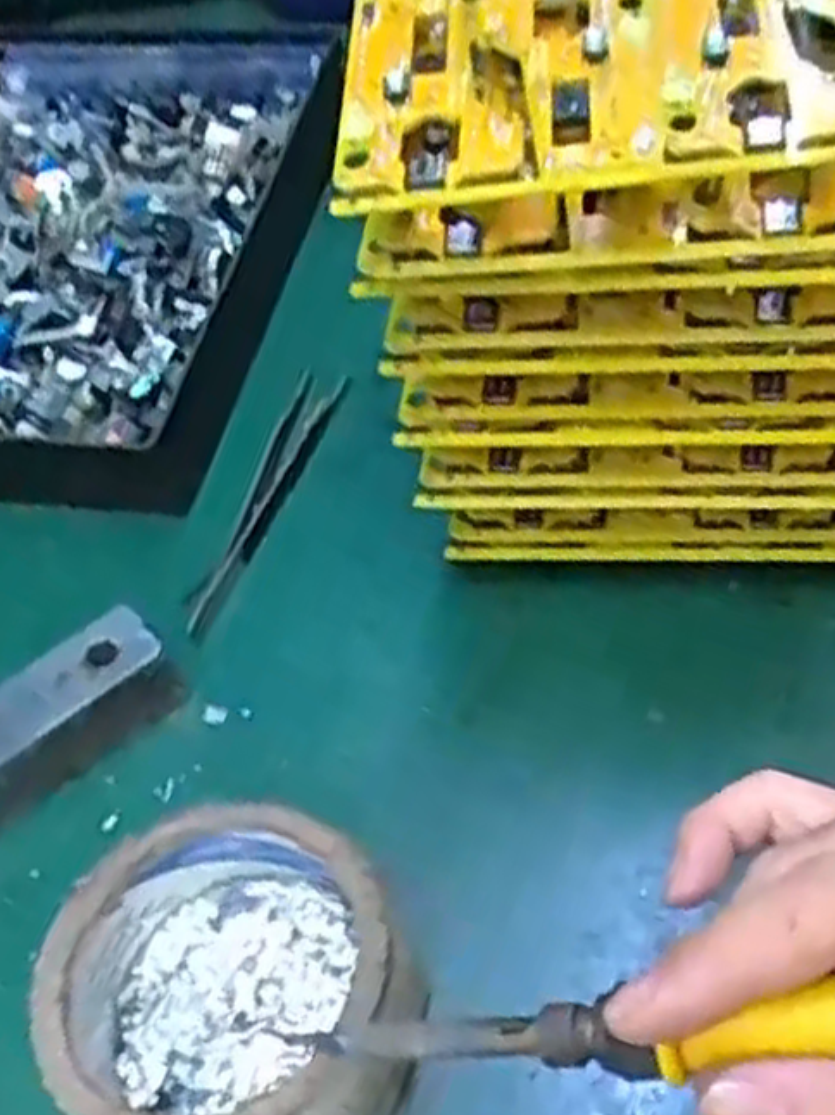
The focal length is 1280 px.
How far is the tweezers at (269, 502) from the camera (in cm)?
43.0
